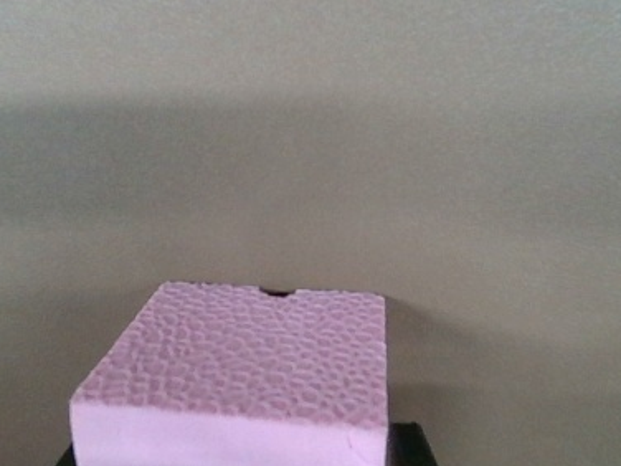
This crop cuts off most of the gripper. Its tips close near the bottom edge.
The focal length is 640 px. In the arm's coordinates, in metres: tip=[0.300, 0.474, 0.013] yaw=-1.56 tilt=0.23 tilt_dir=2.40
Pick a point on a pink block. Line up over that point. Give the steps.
Pink block: pixel (233, 433)
Spot straight below the gripper: (252, 445)
Offset right in the image ≈ 0.005 m, after correcting for the viewing angle (in raw pixels, the point is left of the landing spot)
Offset up in the image ≈ 0.029 m
Image right, in the arm's axes = (cos(yaw), sin(yaw)) = (cos(-1.56), sin(-1.56)) = (0.011, -1.000)
Image up, in the arm's axes = (-sin(yaw), cos(yaw)) = (1.000, 0.011)
Move = offset right × image right + offset up × image up = 0.005 × (0.011, -1.000) + 0.029 × (1.000, 0.011) = (0.029, -0.005) m
New position = tip + move = (0.300, 0.474) + (0.029, -0.005) = (0.329, 0.469) m
Length of the move = √(0.029² + (-0.005)²) = 0.029 m
Already lined up (within 0.02 m)? 0.029 ≥ 0.02, so no
